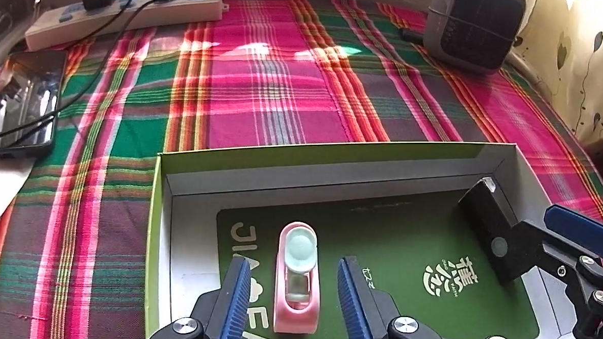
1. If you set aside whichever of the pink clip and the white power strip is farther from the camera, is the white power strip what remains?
no
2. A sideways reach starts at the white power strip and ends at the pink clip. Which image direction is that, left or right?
right
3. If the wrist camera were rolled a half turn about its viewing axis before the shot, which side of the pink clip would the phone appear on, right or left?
right
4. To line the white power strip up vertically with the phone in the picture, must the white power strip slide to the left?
yes
